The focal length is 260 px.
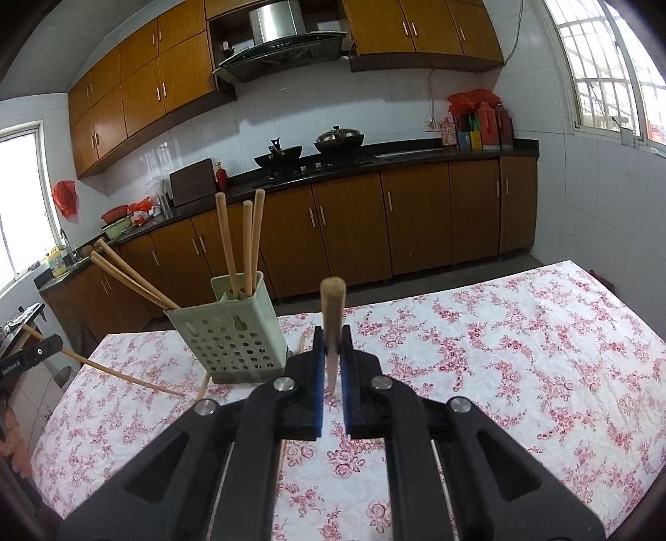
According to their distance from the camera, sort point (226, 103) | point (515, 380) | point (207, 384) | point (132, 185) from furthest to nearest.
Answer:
point (132, 185), point (226, 103), point (207, 384), point (515, 380)

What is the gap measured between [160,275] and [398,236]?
5.334ft

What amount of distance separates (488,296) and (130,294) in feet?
6.92

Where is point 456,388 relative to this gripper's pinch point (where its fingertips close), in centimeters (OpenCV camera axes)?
(14.9, 10.3, 12.9)

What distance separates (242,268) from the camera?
153.0 centimetres

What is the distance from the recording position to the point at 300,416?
0.227ft

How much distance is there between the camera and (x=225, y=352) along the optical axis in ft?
0.99

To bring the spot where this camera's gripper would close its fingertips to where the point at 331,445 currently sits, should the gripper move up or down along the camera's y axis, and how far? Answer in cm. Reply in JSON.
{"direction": "down", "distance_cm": 15.0}

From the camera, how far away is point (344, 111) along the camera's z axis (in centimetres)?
160.0

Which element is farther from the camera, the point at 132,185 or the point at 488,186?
the point at 132,185

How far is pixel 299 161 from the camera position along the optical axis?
1.64m

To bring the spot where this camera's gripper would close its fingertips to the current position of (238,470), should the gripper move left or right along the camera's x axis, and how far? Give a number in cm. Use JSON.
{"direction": "left", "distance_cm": 2.3}

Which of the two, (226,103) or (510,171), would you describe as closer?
(510,171)

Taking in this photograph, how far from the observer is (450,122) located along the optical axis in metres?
1.54

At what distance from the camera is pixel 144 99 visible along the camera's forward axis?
1122 millimetres

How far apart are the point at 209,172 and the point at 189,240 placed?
2.130 ft

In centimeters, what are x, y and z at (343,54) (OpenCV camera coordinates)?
(8.1, -153.8, 132.6)

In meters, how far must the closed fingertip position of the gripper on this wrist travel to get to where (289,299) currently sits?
1.61

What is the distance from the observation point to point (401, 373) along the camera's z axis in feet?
0.99

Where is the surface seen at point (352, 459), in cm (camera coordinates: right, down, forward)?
(2.1, 19.2, 21.0)

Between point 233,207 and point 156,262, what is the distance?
29.35 inches

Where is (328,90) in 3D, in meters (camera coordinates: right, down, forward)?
(-0.023, -1.318, 1.523)

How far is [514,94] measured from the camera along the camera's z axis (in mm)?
1138

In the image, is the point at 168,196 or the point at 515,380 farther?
the point at 168,196

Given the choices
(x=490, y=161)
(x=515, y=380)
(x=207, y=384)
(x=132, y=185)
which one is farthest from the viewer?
(x=132, y=185)

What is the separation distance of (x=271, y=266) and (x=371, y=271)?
2.020 feet

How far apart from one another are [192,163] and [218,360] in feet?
6.50
